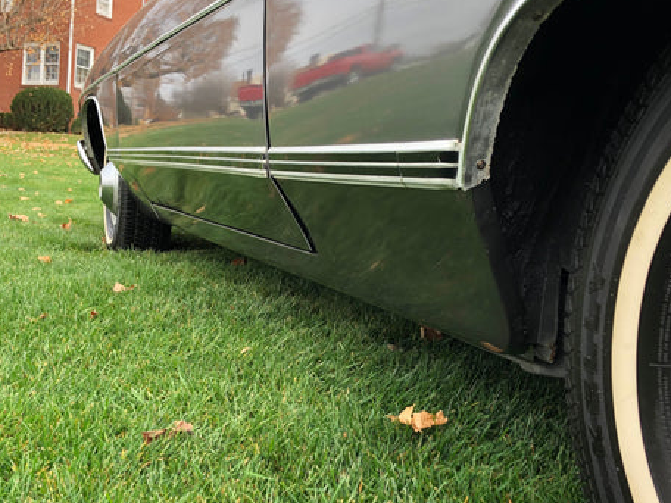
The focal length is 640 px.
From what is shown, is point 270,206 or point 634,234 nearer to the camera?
point 634,234

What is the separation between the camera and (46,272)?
2.87m

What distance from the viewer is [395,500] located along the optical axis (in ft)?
4.09

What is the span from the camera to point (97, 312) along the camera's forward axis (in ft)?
7.59

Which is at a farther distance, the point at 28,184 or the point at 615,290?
the point at 28,184

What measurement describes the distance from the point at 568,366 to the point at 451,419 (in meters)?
0.63

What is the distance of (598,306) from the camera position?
91 centimetres

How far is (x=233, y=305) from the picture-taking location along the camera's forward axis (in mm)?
2497

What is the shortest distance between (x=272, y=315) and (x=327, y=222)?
3.22 feet

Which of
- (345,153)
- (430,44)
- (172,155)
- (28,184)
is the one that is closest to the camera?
(430,44)

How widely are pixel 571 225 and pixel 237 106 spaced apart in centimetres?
96

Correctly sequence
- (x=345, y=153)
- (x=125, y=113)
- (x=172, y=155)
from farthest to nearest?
(x=125, y=113)
(x=172, y=155)
(x=345, y=153)

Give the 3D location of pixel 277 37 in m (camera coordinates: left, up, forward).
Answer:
(0.13, 0.50, 1.48)

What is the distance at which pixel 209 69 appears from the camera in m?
1.87

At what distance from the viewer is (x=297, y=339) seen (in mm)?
2128

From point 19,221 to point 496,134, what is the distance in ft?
14.7

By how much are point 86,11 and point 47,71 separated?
2.48m

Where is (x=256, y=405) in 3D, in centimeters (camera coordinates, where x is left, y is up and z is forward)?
(20, -39, 162)

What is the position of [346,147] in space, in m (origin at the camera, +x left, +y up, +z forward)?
(-0.02, 0.20, 1.25)

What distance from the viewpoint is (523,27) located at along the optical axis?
0.88 meters

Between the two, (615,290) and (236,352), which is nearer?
(615,290)

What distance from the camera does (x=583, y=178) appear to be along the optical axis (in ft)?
3.62

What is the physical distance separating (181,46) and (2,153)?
12.0 meters
